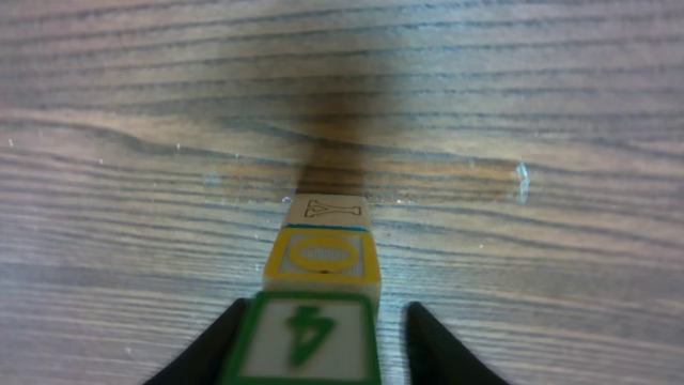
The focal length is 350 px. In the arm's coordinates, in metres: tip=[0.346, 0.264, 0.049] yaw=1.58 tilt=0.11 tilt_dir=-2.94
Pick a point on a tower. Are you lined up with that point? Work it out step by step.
Tower: pixel (324, 258)
Where the gripper would land: (342, 232)
Gap right in the picture ≈ -0.004 m
Gap up in the picture ≈ 0.015 m (measured parallel to the ground, though from here the point appears below the landing spot)
Picture right, in the arm's axes = (cos(yaw), sin(yaw)) = (cos(1.58), sin(1.58)) = (-0.009, 1.000)
Picture up, in the arm's axes = (-sin(yaw), cos(yaw)) = (-1.000, -0.009)
Move = gap right × picture right + gap up × picture up = -0.004 × (-0.009, 1.000) + 0.015 × (-1.000, -0.009) = (-0.015, -0.004) m
Target = tip + move = (0.346, 0.264) + (-0.015, -0.004) = (0.331, 0.260) m
Length of the move = √((-0.015)² + (-0.004)²) = 0.016 m
Lined up (within 0.02 m)? 0.016 < 0.02, so yes
